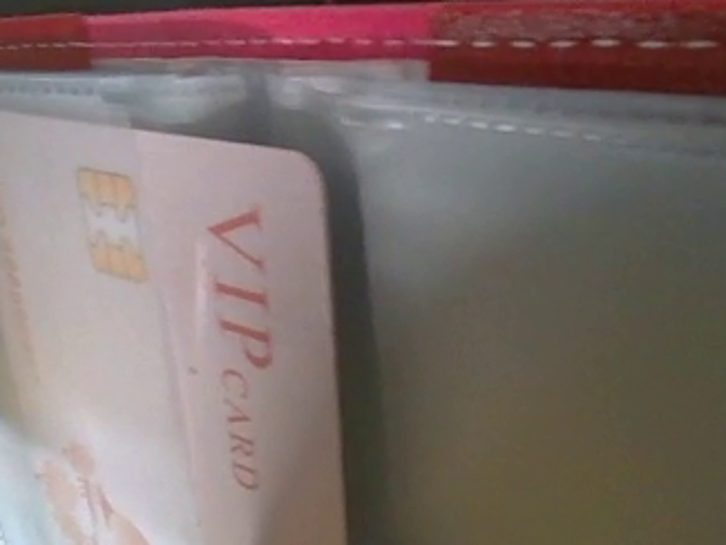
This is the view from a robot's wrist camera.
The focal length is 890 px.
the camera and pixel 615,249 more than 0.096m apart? No.
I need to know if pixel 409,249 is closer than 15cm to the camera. Yes.
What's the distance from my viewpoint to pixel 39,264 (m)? About 0.102m.
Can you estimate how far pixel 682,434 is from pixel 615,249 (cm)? About 1.5cm.
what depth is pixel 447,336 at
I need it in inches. About 3.0in.
